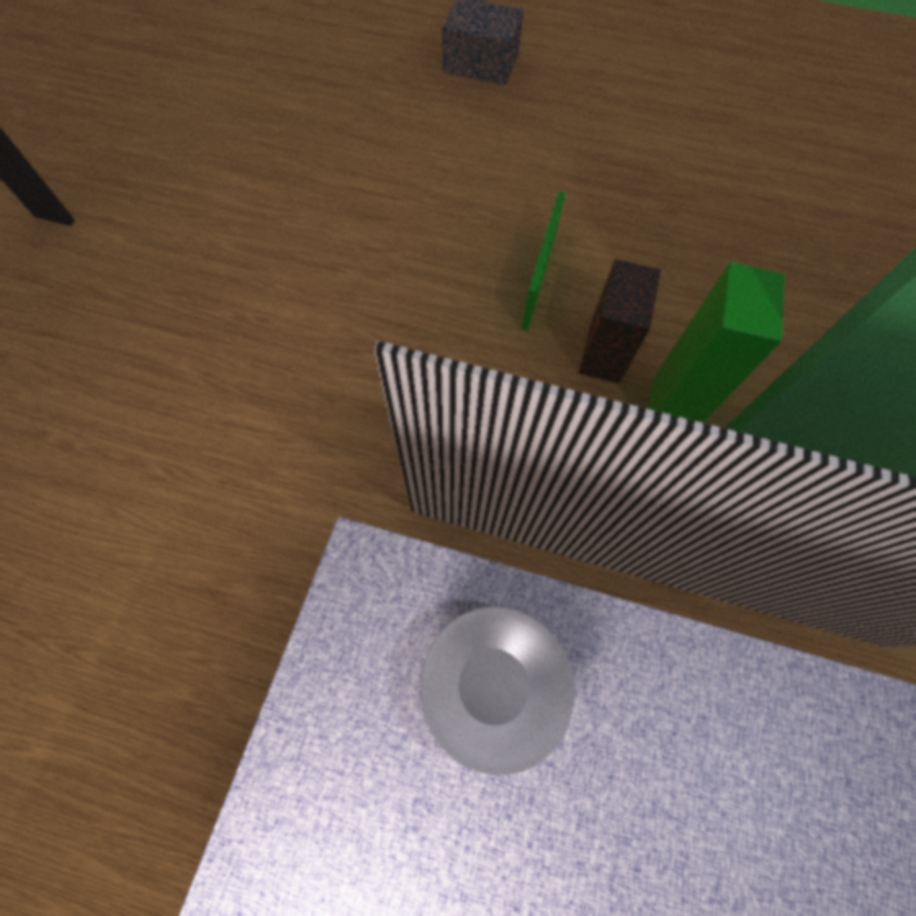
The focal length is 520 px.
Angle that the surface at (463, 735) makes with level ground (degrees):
46
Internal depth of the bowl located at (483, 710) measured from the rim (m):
0.070
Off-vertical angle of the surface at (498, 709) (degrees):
90
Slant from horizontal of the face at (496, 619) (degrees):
51
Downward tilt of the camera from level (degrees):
66
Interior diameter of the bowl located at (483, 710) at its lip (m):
0.247
